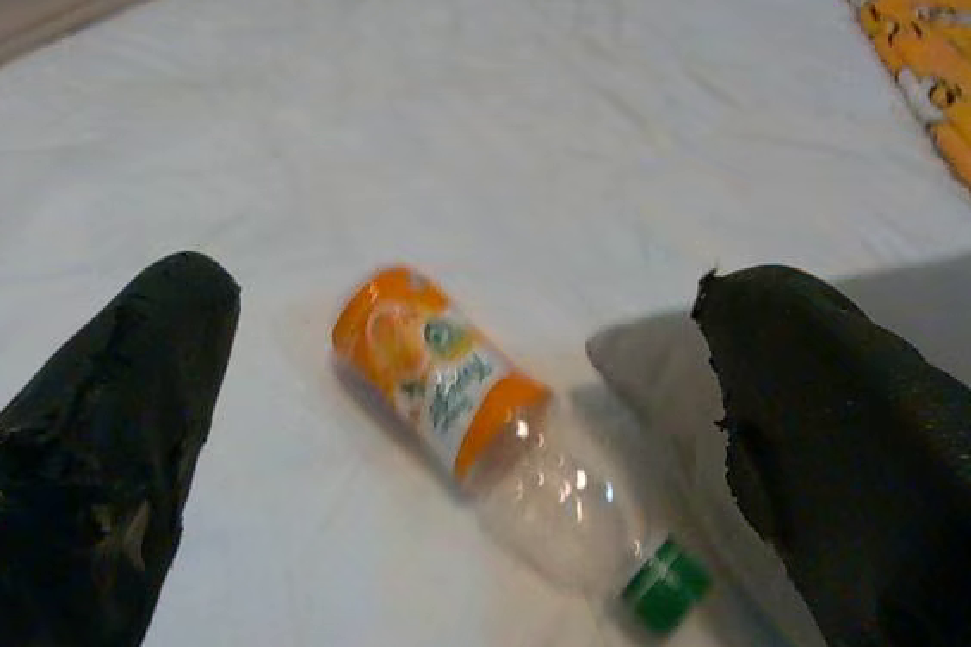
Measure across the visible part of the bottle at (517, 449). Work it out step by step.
Real size ≈ 17.8 cm
Opposite edges: (341, 314), (704, 592)
Size in pixels = √((704 − 341)² + (592 − 314)²) = 457 px
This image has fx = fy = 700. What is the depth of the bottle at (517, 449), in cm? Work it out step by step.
Distance from the camera = focal length × real size / size in pixels = 700 × 17.8 / 457 = 27.3 cm
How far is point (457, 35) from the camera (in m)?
0.68
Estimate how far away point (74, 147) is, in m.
0.47
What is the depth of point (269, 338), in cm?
35.6
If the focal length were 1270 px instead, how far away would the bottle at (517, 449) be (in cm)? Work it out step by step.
Distance from the camera = focal length × real size / size in pixels = 1270 × 17.8 / 457 = 49.5 cm
